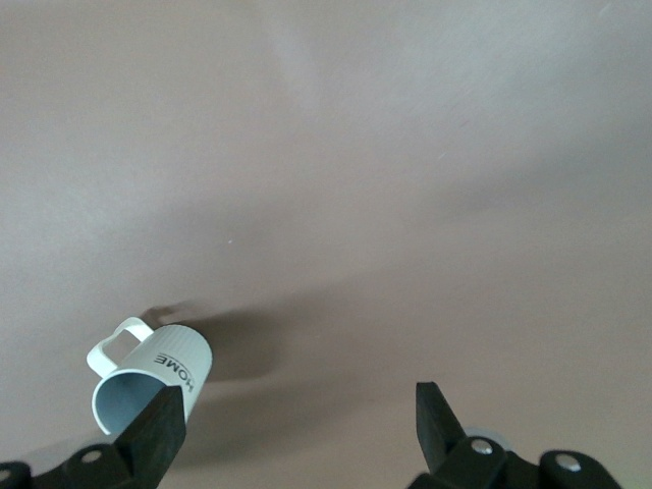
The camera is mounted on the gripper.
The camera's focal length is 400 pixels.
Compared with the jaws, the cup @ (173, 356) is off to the left.
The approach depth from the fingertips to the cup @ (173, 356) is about 19.9 centimeters.
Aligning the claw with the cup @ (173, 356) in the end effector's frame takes 13.2 centimeters left and 6.7 centimeters down.
